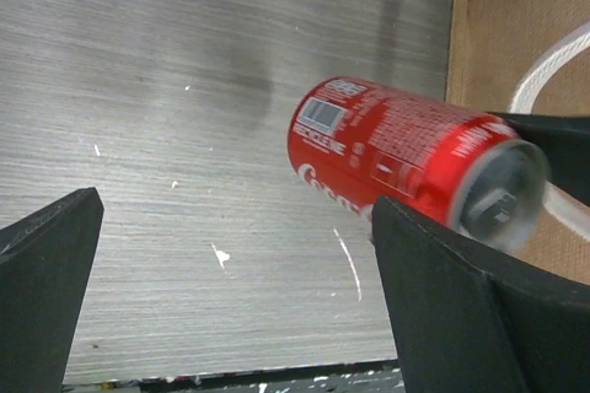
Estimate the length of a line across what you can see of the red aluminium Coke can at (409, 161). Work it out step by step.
Actual size ≈ 12.3 cm
Endpoints: (289, 129), (540, 197)
Size in pixels = sqrt((540 - 289)^2 + (197 - 129)^2) = 260 px
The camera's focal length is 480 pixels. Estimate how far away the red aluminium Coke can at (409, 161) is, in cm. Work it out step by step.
Distance = focal length * actual size / size in pixels = 480 * 12.3 / 260 = 22.7 cm
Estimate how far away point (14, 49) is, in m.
0.270
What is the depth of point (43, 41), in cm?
27.5
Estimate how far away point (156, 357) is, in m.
0.353
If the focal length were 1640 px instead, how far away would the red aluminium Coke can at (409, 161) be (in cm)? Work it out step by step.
Distance = focal length * actual size / size in pixels = 1640 * 12.3 / 260 = 77.6 cm
